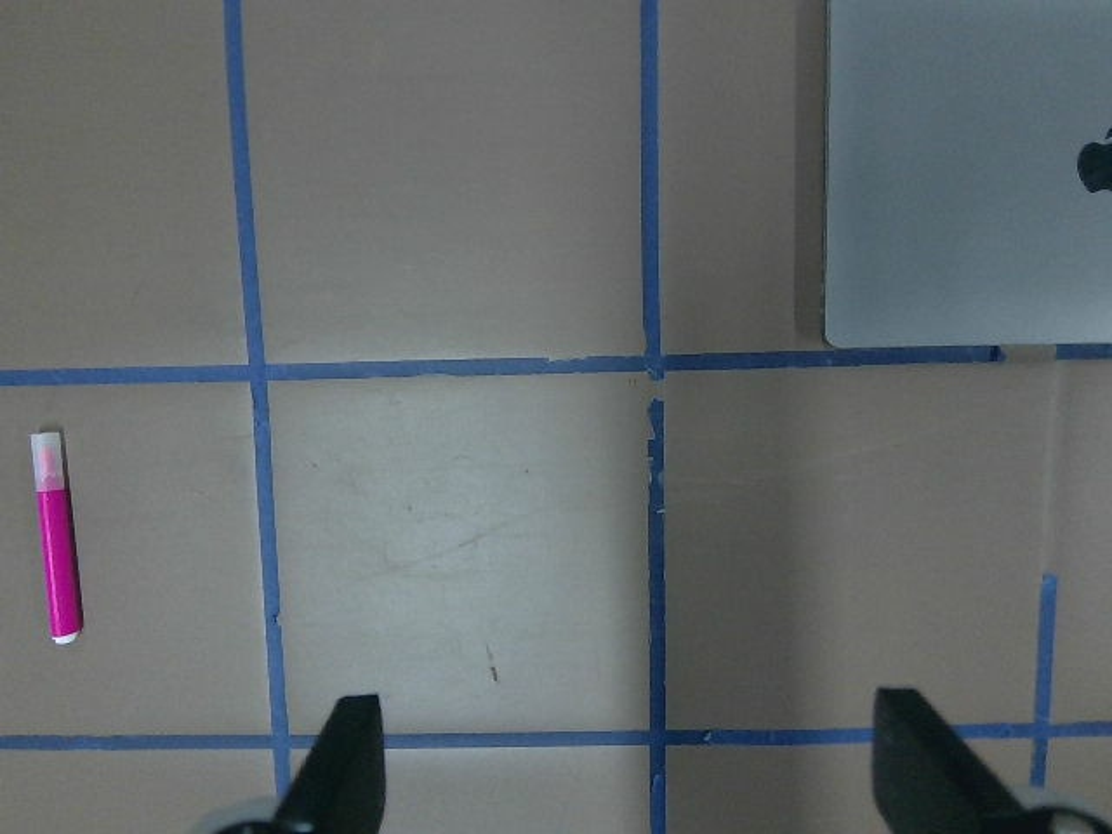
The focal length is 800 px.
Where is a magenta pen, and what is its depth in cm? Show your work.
Location: (59, 555)
Endpoints: (46, 434), (68, 641)
Apparent size = √((68 − 46)² + (641 − 434)²) = 208 px
Actual size ≈ 12.9 cm
Distance = focal length × actual size / apparent size = 800 × 12.9 / 208 = 49.6 cm
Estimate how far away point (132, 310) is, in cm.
47.0
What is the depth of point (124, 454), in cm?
48.3
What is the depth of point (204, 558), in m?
0.492
